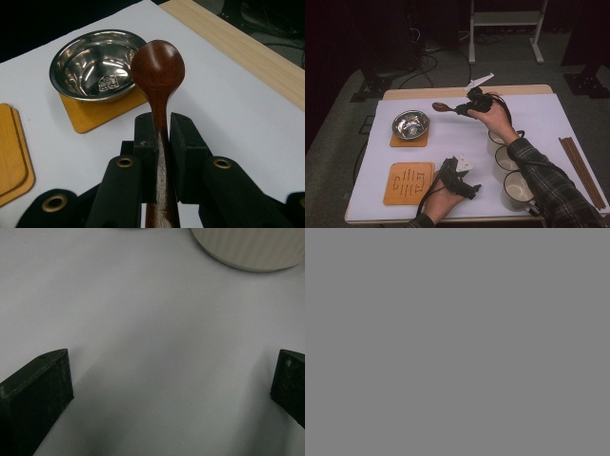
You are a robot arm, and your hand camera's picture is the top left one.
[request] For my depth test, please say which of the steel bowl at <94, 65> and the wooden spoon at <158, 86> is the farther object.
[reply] The steel bowl.
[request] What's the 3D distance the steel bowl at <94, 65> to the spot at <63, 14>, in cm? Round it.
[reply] approx 22 centimetres
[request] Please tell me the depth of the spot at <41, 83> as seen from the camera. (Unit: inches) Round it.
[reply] 13 inches from the camera.
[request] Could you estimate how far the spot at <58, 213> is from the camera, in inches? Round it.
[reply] 2 inches from the camera.
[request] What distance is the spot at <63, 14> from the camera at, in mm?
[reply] It's about 441 millimetres away.
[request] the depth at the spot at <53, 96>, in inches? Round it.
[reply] Its depth is about 12 inches.
